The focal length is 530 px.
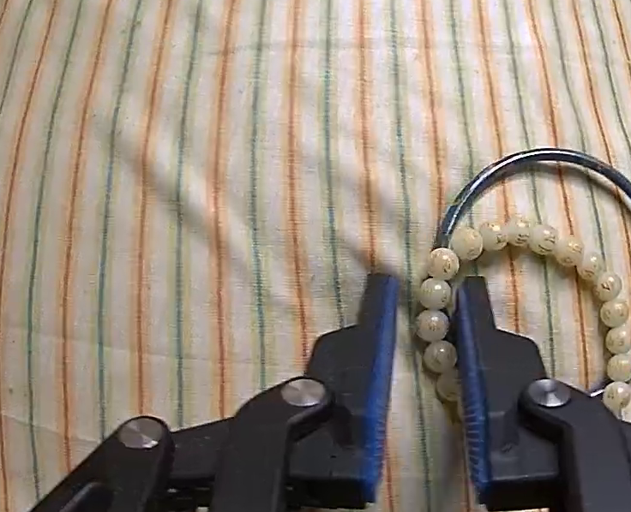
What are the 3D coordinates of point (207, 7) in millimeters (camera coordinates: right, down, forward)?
(-33, -67, 134)

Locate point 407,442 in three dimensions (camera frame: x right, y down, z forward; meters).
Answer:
(0.019, 0.044, 0.116)

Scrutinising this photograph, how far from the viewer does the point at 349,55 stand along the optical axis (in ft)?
0.44

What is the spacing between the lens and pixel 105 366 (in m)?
0.11

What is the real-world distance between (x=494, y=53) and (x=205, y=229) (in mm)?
95

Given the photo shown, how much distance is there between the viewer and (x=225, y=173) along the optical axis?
0.12 m

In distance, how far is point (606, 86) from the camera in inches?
5.60

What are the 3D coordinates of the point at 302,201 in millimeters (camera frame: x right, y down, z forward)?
(-3, -13, 126)

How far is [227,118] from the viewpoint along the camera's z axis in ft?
0.42

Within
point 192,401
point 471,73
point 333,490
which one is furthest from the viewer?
point 471,73

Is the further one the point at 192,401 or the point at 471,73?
the point at 471,73

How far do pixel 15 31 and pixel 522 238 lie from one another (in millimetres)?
155

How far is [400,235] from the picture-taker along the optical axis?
0.13 meters

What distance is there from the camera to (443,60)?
13.7cm

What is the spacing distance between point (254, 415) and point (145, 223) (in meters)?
0.06

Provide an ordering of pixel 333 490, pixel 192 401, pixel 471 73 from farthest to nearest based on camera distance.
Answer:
pixel 471 73 → pixel 192 401 → pixel 333 490

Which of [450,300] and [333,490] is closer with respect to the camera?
[333,490]

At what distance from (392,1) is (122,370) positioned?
0.12 m

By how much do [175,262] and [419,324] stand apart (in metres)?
0.06

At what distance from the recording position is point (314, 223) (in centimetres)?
12.5

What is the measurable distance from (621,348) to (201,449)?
0.11 metres

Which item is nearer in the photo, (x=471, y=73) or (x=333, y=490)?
(x=333, y=490)

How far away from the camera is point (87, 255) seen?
0.12 meters
